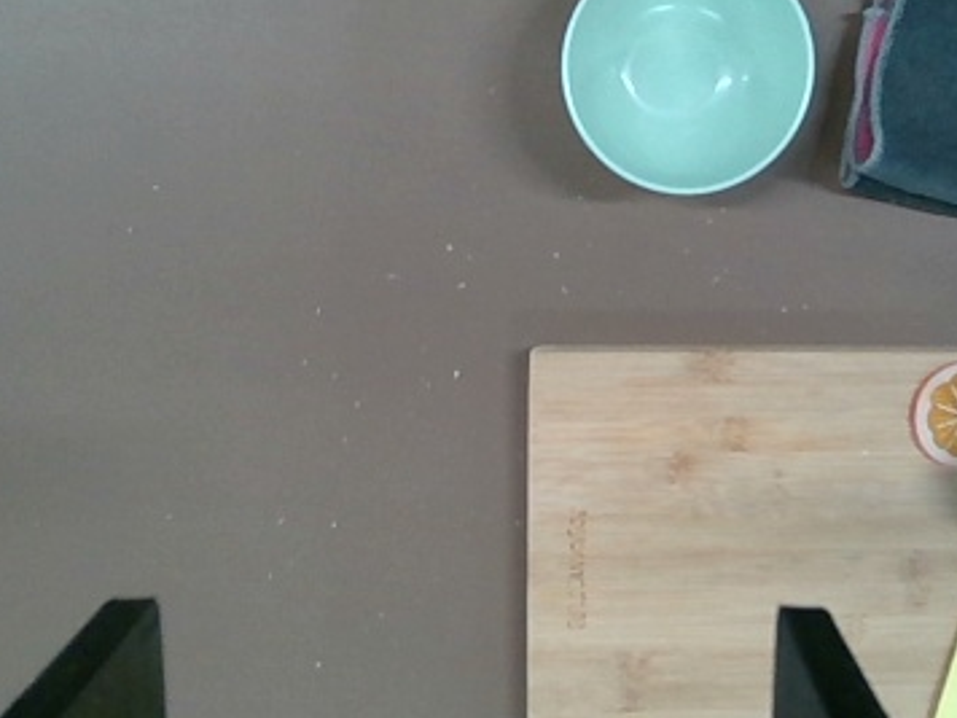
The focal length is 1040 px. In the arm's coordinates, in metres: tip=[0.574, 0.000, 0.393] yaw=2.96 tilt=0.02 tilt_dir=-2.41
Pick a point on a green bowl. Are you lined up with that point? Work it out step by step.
Green bowl: at (686, 44)
Going straight down, the gripper lands at: (511, 288)
Gap right in the image ≈ 0.092 m
Gap up in the image ≈ 0.127 m
Image right, in the arm's axes = (cos(yaw), sin(yaw)) = (cos(2.96), sin(2.96)) = (-0.984, 0.181)
Image up, in the arm's axes = (-sin(yaw), cos(yaw)) = (-0.181, -0.984)
Move = gap right × image right + gap up × image up = 0.092 × (-0.984, 0.181) + 0.127 × (-0.181, -0.984) = (-0.114, -0.108) m
New position = tip + move = (0.574, 0.000) + (-0.114, -0.108) = (0.460, -0.108) m
Distance to move = √((-0.114)² + (-0.108)²) = 0.157 m
Lined up (within 0.02 m)? 0.157 ≥ 0.02, so no
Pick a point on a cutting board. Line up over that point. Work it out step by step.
Cutting board: at (716, 488)
Going straight down, the gripper lands at: (511, 288)
Gap right in the image ≈ 0.109 m
Gap up in the image ≈ -0.109 m
Image right, in the arm's axes = (cos(yaw), sin(yaw)) = (cos(2.96), sin(2.96)) = (-0.984, 0.181)
Image up, in the arm's axes = (-sin(yaw), cos(yaw)) = (-0.181, -0.984)
Move = gap right × image right + gap up × image up = 0.109 × (-0.984, 0.181) + (-0.109) × (-0.181, -0.984) = (-0.088, 0.127) m
New position = tip + move = (0.574, 0.000) + (-0.088, 0.127) = (0.486, 0.127) m
Distance to move = √((-0.088)² + 0.127²) = 0.155 m
Lined up before moving (within 0.02 m)? 0.155 ≥ 0.02, so no
